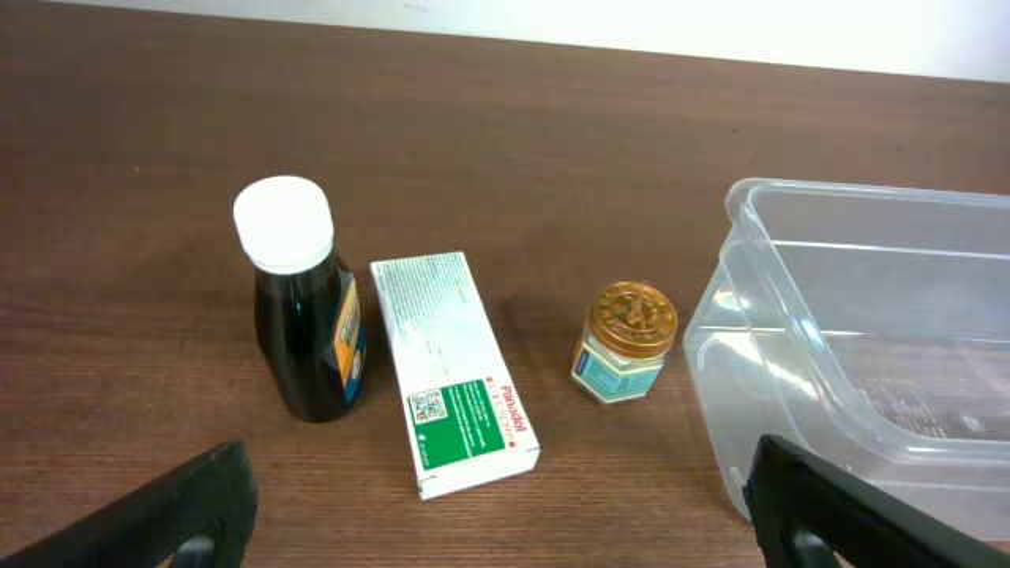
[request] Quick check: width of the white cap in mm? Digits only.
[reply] 30
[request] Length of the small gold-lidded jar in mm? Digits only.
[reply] 62
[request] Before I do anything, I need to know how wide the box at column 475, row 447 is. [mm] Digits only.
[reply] 47
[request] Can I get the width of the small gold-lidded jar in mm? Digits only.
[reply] 39
